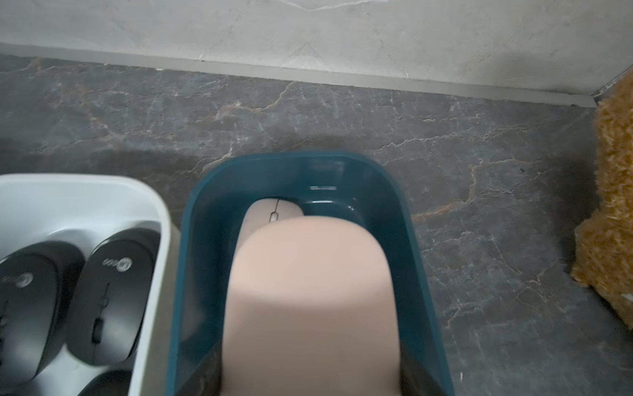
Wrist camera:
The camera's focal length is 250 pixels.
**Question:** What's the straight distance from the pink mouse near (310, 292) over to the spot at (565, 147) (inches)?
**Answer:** 15.7 in

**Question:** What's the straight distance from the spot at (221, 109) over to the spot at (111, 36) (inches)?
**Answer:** 6.9 in

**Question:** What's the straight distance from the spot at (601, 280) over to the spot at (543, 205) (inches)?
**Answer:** 3.3 in

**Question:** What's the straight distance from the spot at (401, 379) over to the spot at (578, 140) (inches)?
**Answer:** 16.0 in

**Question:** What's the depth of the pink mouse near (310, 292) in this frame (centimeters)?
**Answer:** 8.0 cm

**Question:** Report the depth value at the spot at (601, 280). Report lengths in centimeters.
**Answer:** 22.3 cm

